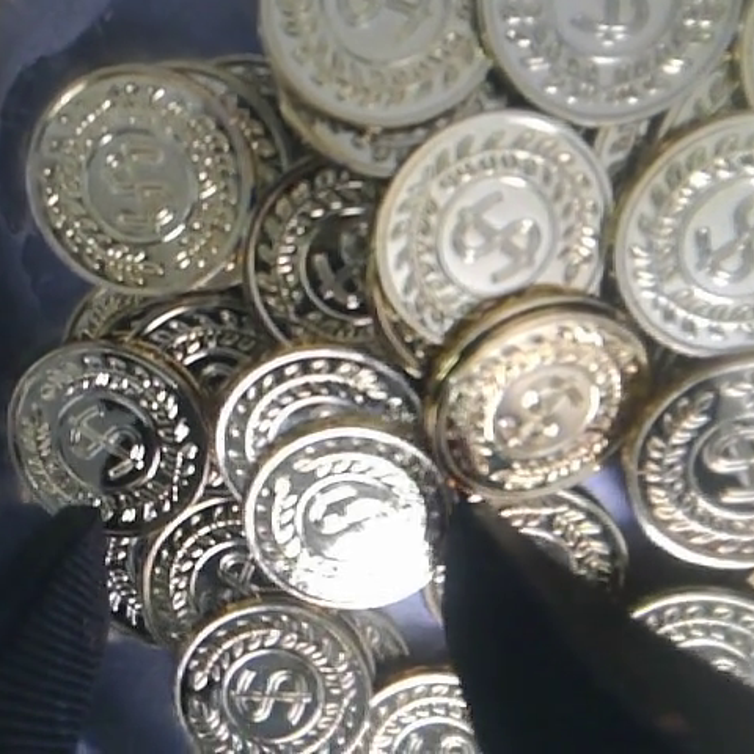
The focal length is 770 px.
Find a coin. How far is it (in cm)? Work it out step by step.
Pixel: (494, 211)
Opposite edges: (375, 257), (607, 177)
Size in the image = √((607 - 375)² + (257 - 177)²) = 245 px
True size ≈ 3.4 cm
Distance from the camera = focal length · true size / size in the image = 770 · 3.4 / 245 = 10.7 cm
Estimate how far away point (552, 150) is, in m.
0.11
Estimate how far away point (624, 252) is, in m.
0.11
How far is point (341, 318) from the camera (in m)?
0.12
